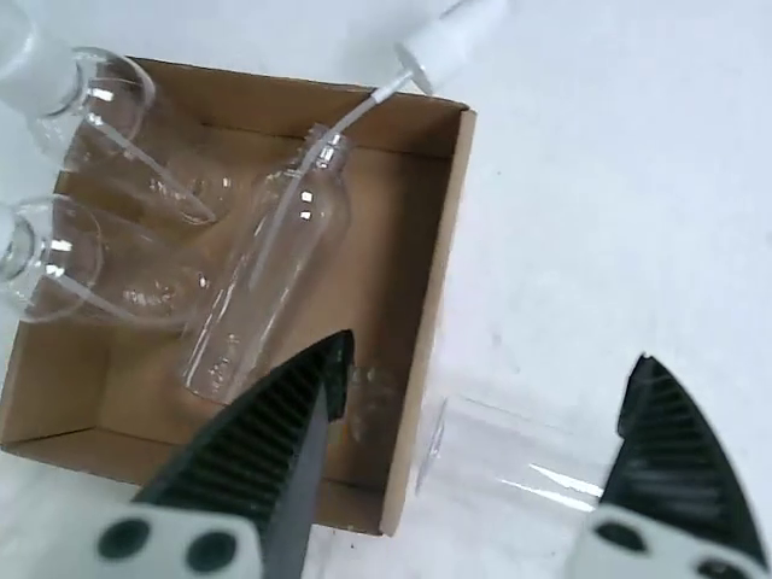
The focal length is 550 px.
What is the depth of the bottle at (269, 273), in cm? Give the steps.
Actual span ≈ 12.9 cm
Edge pixels: (207, 397), (340, 135)
Span in pixels = √((340 - 207)² + (397 - 135)²) = 294 px
Distance from the camera = focal length · actual span / span in pixels = 550 · 12.9 / 294 = 24.1 cm
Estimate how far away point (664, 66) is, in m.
0.239
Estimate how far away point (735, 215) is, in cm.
22.8
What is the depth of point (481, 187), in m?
0.244
